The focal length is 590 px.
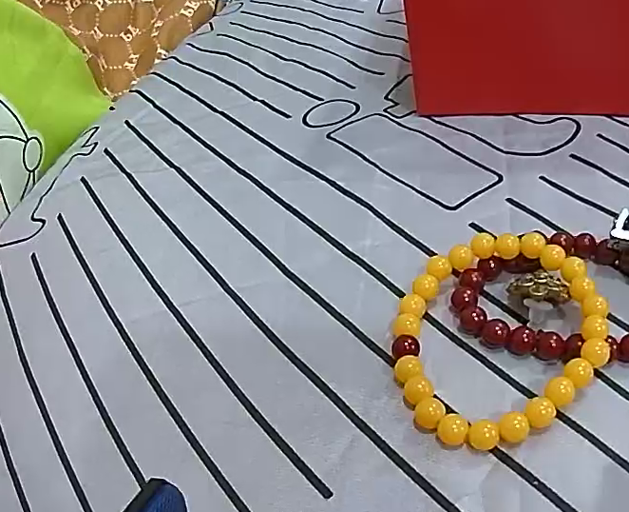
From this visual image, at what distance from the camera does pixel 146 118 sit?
0.307 metres

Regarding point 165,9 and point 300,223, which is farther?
point 165,9

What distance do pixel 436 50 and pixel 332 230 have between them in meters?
0.087

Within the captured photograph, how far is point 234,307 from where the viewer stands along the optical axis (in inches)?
7.31

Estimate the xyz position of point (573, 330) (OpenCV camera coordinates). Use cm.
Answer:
(7.1, 2.0, 14.9)

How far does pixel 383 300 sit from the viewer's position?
174 mm

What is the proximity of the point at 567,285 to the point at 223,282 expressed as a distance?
0.110 meters

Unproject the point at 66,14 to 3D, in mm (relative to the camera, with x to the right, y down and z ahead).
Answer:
(-204, -192, 411)

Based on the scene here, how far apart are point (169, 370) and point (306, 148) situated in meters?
0.114

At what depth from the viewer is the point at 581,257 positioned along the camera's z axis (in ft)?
0.550

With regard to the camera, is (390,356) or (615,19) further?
(615,19)

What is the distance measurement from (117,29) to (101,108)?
0.133m

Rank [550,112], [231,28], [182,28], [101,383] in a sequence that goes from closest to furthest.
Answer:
[101,383]
[550,112]
[231,28]
[182,28]

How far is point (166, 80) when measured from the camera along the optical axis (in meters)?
0.341

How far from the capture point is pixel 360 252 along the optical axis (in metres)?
0.191

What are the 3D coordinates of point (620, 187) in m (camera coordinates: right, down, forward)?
(0.108, -0.026, 0.187)

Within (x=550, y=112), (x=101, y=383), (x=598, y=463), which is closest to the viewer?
(x=598, y=463)

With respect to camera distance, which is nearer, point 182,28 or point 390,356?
point 390,356

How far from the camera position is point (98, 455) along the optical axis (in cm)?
15.5

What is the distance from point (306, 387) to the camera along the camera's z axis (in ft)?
0.514

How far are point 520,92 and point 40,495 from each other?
0.228 meters

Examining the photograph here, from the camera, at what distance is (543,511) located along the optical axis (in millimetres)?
114

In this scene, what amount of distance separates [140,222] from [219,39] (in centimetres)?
19.6
